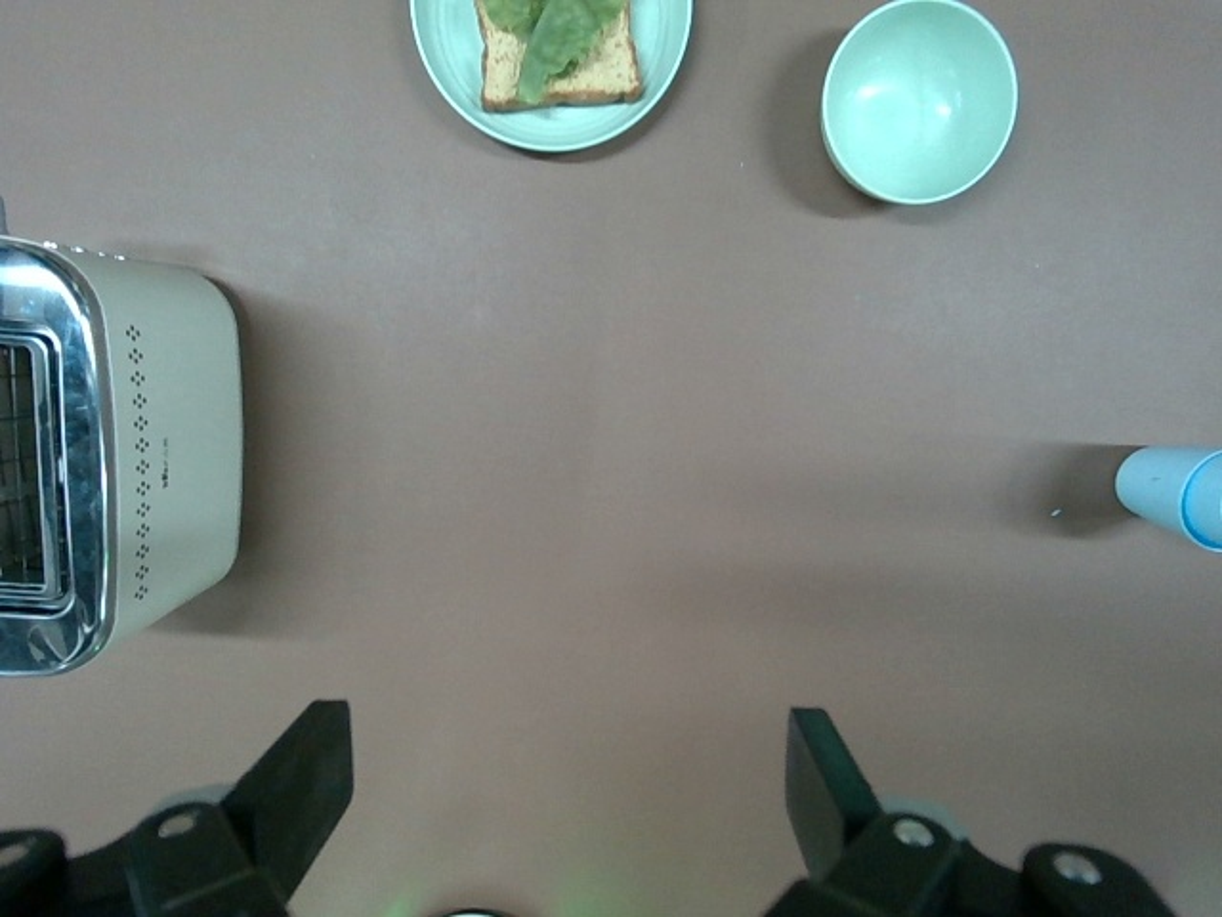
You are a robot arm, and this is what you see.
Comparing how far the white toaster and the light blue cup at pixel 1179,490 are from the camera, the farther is the light blue cup.
